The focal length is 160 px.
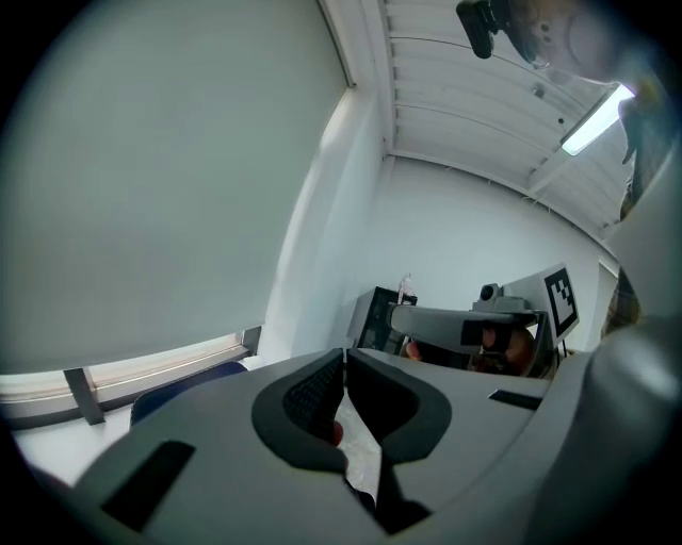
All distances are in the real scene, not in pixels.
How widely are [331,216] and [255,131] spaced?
54.4 centimetres

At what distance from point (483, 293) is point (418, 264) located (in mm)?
1607

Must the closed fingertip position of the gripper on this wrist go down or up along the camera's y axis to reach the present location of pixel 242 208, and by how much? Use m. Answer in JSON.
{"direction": "up", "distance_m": 0.296}

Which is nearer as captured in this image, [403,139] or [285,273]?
[285,273]

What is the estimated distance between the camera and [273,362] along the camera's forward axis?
86.6cm

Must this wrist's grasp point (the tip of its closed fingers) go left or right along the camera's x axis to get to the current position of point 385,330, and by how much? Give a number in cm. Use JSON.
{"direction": "right", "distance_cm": 37.0}

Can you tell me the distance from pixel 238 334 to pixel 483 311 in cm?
120.7

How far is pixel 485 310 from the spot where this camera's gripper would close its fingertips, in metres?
0.150

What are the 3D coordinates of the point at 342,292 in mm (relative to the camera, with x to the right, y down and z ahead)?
(5, 212, 1593)

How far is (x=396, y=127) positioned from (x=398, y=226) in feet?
3.946

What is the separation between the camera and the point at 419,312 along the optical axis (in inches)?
4.86

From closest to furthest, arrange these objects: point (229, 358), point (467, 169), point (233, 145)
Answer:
point (233, 145), point (229, 358), point (467, 169)

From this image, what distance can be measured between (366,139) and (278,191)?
82.5cm

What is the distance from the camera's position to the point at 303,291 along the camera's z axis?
84.2cm

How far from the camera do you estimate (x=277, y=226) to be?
769 mm

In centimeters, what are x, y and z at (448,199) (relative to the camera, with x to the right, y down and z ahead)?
(122.0, -82.6, 156.9)

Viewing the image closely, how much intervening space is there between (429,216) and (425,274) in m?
0.648

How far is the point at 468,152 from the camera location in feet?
4.502

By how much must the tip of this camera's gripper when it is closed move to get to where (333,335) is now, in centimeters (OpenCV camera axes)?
(-11.0, 68.0, 162.8)

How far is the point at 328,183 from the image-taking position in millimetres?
848

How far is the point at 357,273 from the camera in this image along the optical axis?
68.95 inches

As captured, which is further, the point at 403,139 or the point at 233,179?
the point at 403,139

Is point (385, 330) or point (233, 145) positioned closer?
point (233, 145)

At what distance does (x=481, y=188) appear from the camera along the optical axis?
4.791ft

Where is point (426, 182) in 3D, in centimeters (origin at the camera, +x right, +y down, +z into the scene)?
(100.5, -105.4, 164.0)

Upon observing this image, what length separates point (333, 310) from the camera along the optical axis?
4.749ft

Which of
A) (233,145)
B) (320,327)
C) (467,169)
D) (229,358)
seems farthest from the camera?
(467,169)
